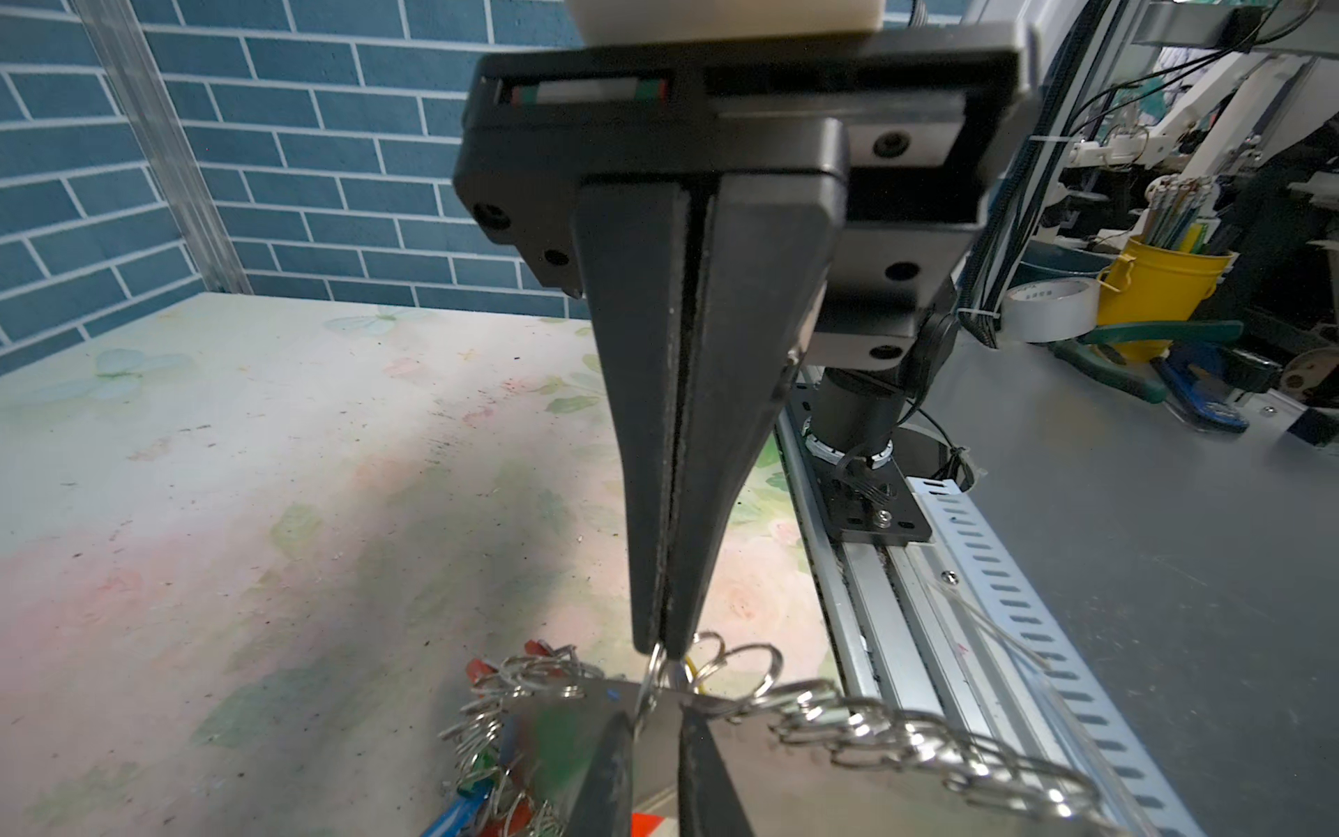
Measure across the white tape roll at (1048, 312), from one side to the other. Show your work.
True size: about 7.2 cm
Opposite edges: (1049, 280), (1049, 341)
Size in the image = 341 - 280 = 61 px
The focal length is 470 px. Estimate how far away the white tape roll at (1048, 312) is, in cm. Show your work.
Depth = focal length * true size / size in the image = 470 * 7.2 / 61 = 55.5 cm
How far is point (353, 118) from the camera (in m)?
0.546
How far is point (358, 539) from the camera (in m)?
0.302
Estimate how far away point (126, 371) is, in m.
0.446
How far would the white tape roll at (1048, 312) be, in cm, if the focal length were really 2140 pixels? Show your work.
Depth = focal length * true size / size in the image = 2140 * 7.2 / 61 = 252.6 cm
